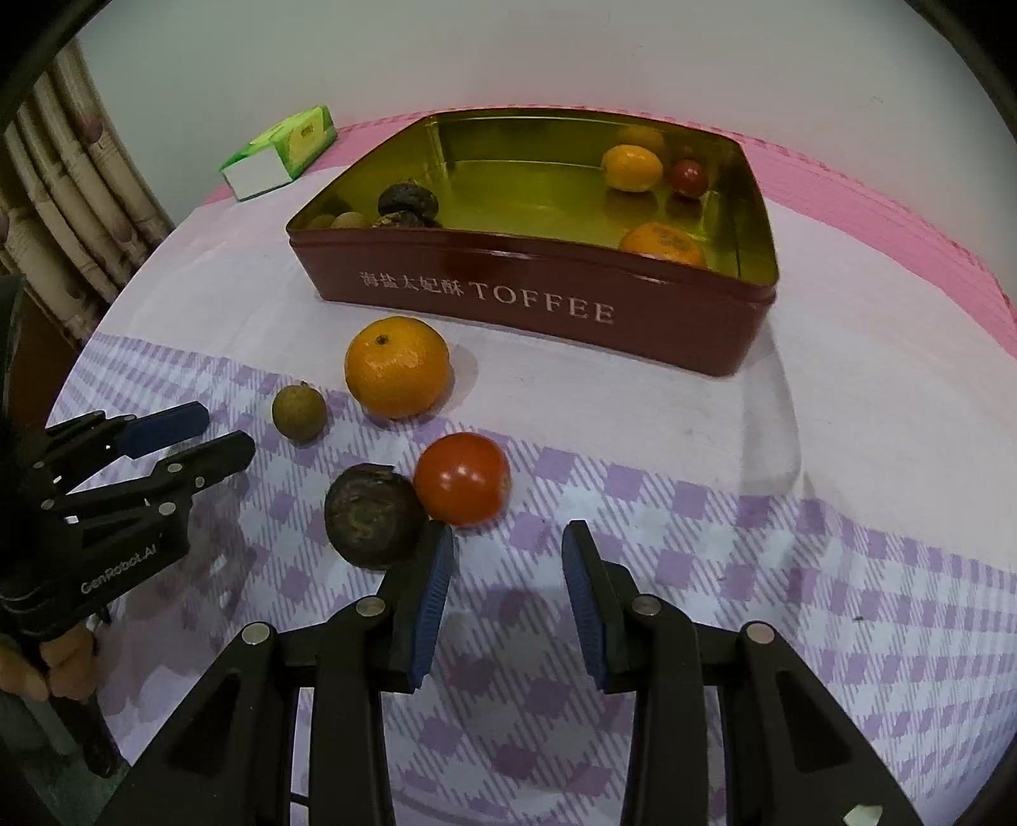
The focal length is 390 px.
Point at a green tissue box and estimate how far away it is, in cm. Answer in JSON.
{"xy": [280, 153], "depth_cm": 29.2}
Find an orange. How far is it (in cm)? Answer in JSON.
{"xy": [398, 367], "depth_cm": 13.4}
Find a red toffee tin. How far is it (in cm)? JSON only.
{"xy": [541, 305], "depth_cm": 15.3}
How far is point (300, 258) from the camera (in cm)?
17.6
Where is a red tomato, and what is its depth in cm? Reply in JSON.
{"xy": [463, 478], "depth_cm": 11.7}
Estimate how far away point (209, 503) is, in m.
0.151
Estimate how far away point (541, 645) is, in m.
0.113
